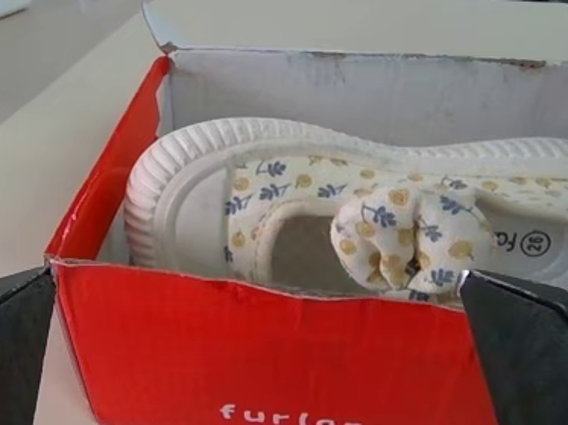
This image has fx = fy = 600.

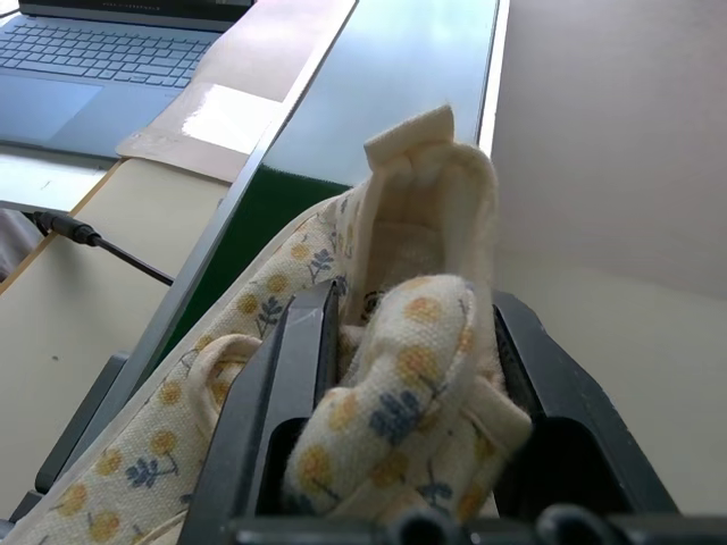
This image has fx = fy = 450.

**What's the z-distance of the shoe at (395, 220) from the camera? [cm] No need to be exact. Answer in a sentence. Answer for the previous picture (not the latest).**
The depth of the shoe at (395, 220) is 17 cm.

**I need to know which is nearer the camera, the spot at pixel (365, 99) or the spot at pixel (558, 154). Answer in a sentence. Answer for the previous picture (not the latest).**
Depth-wise, of the spot at pixel (365, 99) and the spot at pixel (558, 154), the nearer is the spot at pixel (558, 154).

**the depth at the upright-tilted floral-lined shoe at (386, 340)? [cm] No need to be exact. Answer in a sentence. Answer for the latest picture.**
The camera sees the upright-tilted floral-lined shoe at (386, 340) at a depth of 6 cm.

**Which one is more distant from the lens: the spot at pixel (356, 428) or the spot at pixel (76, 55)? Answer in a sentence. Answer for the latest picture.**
Ranking the spot at pixel (356, 428) and the spot at pixel (76, 55) by depth, the farther comes out as the spot at pixel (76, 55).

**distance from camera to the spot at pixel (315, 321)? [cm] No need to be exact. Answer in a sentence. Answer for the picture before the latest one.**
The estimated depth of the spot at pixel (315, 321) from the camera is 16 cm.

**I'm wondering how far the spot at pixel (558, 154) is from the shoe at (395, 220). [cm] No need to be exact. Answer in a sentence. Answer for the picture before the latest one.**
The spot at pixel (558, 154) lies at a distance from the shoe at (395, 220) of about 9 cm.

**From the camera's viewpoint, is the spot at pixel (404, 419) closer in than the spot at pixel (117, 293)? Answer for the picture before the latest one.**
No

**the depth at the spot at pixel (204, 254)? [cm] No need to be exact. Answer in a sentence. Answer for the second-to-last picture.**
The depth at the spot at pixel (204, 254) is 20 cm.

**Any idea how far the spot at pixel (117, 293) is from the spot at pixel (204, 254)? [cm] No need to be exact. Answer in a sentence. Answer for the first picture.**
The actual distance between the spot at pixel (117, 293) and the spot at pixel (204, 254) is close to 5 cm.

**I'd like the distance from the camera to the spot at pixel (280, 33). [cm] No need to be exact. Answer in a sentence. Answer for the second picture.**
Looking through the camera, the spot at pixel (280, 33) is about 33 cm away.

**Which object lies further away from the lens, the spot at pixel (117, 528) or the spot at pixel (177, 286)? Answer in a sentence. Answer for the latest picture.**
Of the spot at pixel (117, 528) and the spot at pixel (177, 286), the one farther from the camera is the spot at pixel (177, 286).

